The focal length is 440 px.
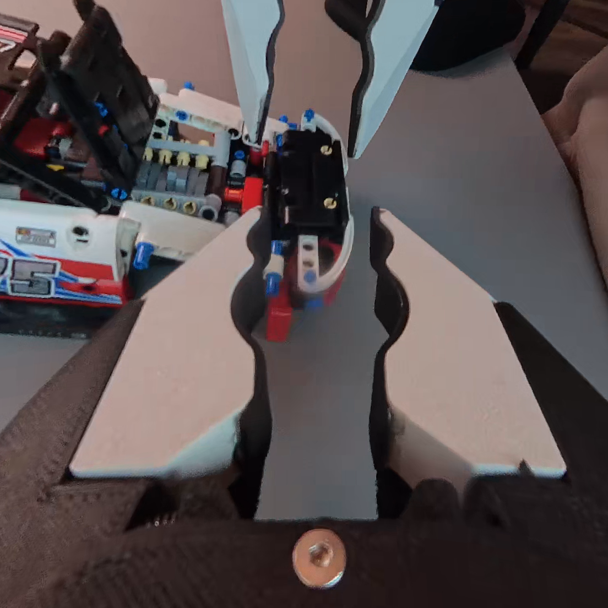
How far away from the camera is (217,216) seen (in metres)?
0.19

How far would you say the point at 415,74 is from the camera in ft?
1.03

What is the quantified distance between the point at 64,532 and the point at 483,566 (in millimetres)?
51

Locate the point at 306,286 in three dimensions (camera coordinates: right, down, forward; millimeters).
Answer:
(1, -8, 169)

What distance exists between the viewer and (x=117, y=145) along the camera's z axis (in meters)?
0.16

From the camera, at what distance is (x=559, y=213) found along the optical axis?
0.26 metres

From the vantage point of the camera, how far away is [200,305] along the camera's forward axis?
0.09 meters

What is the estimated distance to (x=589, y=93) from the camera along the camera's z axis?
0.28 m

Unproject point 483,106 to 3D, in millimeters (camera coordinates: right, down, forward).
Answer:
(133, -148, 308)

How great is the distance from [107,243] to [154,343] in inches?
3.48

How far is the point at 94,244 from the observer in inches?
6.23

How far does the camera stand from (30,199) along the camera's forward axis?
161 millimetres

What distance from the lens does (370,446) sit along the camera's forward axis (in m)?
0.17

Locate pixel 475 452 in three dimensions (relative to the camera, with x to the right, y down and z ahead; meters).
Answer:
(0.025, 0.021, 0.067)
